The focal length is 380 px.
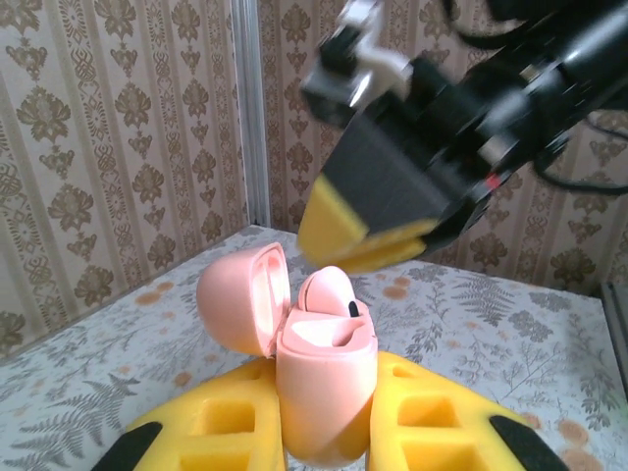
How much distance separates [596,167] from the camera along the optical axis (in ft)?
1.995

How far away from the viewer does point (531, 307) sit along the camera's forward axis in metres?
0.599

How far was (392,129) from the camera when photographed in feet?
0.575

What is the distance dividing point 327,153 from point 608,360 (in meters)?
0.601

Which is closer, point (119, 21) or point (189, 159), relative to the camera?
point (119, 21)

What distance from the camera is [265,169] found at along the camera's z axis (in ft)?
3.017

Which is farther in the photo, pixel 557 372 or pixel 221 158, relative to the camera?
pixel 221 158

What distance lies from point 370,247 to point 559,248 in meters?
0.644

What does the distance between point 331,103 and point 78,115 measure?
503mm

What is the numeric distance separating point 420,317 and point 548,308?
0.207m

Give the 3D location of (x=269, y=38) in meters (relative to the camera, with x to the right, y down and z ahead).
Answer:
(-0.101, -0.416, 0.800)

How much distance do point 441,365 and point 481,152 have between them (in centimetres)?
39.4

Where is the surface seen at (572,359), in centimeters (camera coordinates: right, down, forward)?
(33.1, 16.0, 49.0)

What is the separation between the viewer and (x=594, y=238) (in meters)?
0.643

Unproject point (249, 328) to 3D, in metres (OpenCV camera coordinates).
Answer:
(-0.012, 0.017, 0.069)

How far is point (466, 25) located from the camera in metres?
0.623

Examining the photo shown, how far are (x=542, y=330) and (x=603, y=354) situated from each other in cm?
7.5

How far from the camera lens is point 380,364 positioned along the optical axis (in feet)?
0.263

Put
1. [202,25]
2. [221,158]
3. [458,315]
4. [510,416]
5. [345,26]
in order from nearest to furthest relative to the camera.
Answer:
[510,416]
[345,26]
[458,315]
[202,25]
[221,158]

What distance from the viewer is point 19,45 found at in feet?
1.583

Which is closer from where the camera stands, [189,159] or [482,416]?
[482,416]

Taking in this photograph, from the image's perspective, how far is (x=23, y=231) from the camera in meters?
0.523

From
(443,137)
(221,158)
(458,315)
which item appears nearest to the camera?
(443,137)
